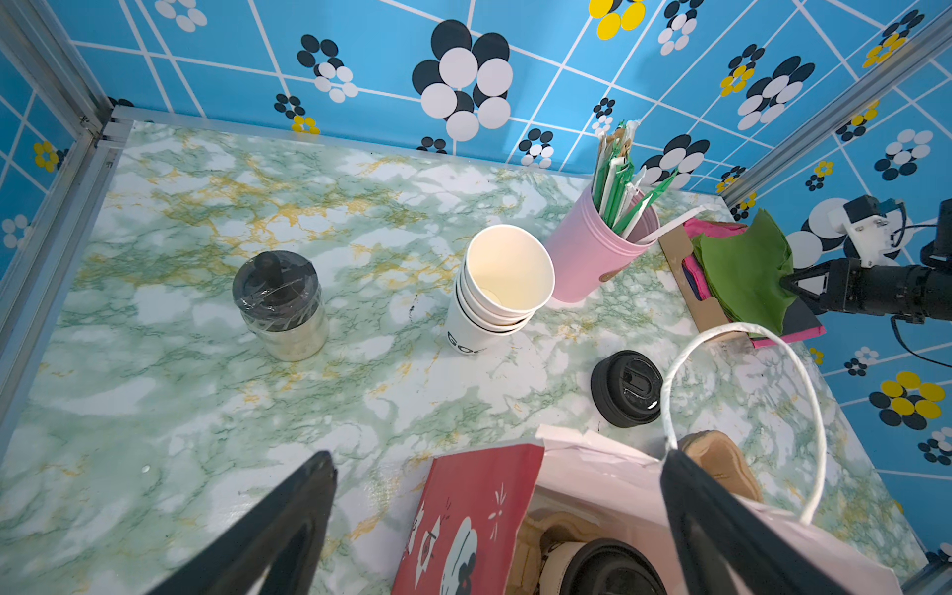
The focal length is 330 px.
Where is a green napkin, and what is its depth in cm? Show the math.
Location: (745, 263)
Opposite edges: (715, 296), (792, 262)
Apparent span = sqrt((792 - 715)^2 + (296 - 262)^2) = 84 px
True span: about 14.2 cm
Depth = focal length * true span / apparent span = 330 * 14.2 / 84 = 55.8 cm
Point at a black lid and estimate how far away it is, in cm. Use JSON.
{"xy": [626, 377], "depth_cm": 43.4}
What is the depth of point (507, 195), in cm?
57.7
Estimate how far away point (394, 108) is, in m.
0.51
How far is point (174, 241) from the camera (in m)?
0.37
